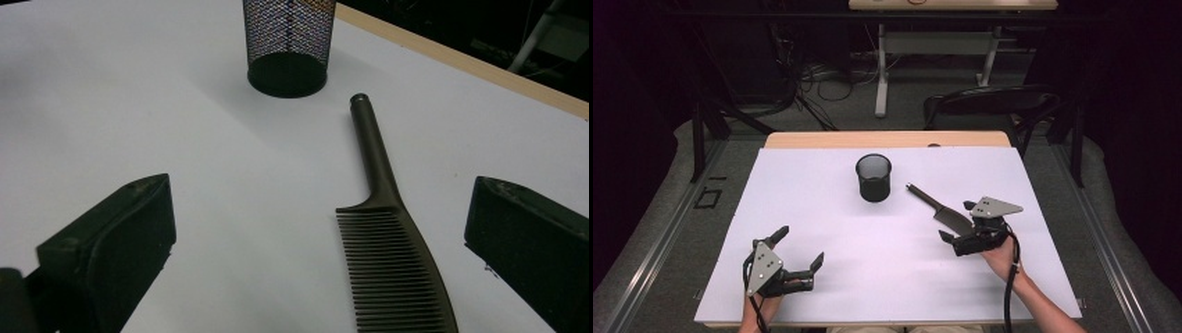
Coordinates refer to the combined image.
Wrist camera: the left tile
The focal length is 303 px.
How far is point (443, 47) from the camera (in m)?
0.426
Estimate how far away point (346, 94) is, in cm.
29.9
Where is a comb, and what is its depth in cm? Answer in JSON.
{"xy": [389, 265], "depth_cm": 16.8}
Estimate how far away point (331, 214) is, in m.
0.202
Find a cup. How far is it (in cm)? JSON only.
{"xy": [288, 42], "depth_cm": 25.1}
